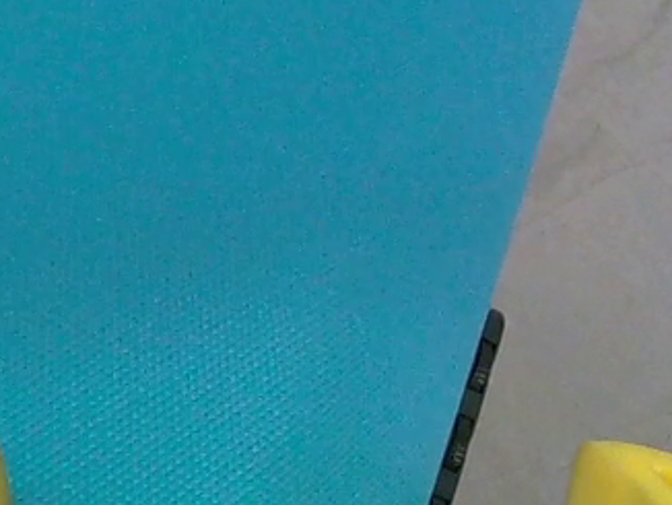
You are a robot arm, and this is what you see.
**Who's closer to the camera, the turquoise shell seen at (x=46, y=139) or the spot at (x=580, y=264)? Format: JSON**
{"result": "turquoise shell seen at (x=46, y=139)"}

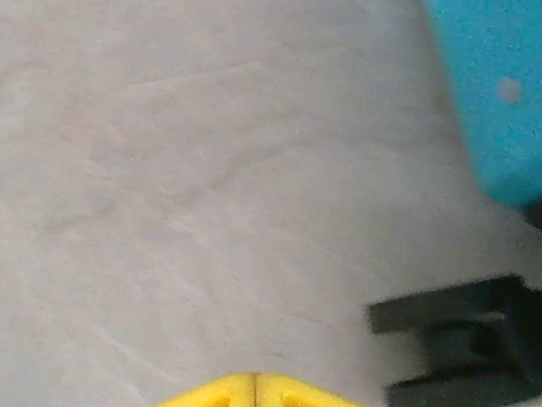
**Who's closer to the camera, the black wheel seen at (x=470, y=348) or the spot at (x=32, y=20)? Format: JSON**
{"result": "black wheel seen at (x=470, y=348)"}

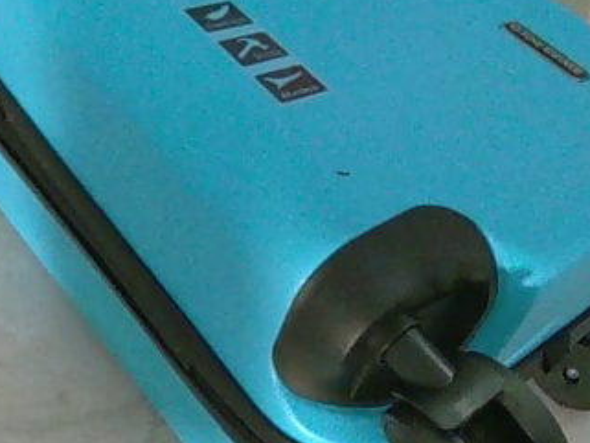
**Who's closer to the camera, the small badge seen at (x=544, y=48) or the black wheel seen at (x=480, y=434)? Format: JSON**
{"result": "black wheel"}

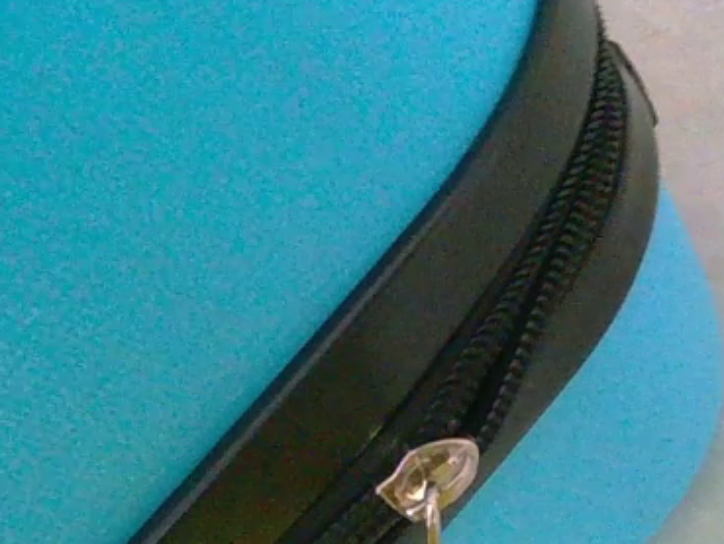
**Who's closer to the camera, the spot at (x=395, y=468) or the spot at (x=652, y=368)? Format: JSON**
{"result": "spot at (x=395, y=468)"}

